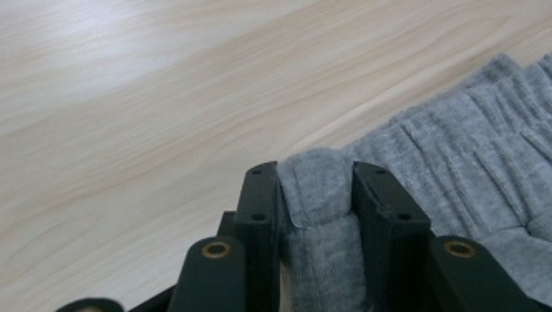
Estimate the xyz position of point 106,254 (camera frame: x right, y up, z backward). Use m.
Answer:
(-0.058, -0.034, -0.123)

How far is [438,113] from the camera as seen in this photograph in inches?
5.72

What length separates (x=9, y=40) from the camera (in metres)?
0.160

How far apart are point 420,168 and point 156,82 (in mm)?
112

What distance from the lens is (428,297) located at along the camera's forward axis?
0.233 feet

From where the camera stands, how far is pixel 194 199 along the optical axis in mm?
133

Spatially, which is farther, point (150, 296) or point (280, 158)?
point (280, 158)

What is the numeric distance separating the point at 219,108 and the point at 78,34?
7.4 centimetres

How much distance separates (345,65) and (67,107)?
117 millimetres

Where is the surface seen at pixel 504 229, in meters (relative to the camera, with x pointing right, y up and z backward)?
(0.077, -0.025, -0.118)

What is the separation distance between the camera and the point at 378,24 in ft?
0.564

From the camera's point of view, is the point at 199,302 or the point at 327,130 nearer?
the point at 199,302

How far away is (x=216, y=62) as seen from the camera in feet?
0.521

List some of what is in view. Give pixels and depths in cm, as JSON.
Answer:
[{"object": "grey shorts", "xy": [516, 173], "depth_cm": 13.0}]

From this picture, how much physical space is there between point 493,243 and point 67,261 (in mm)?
142

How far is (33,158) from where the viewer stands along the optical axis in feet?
0.450

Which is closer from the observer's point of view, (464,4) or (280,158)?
(280,158)

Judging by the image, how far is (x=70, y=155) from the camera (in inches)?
5.44
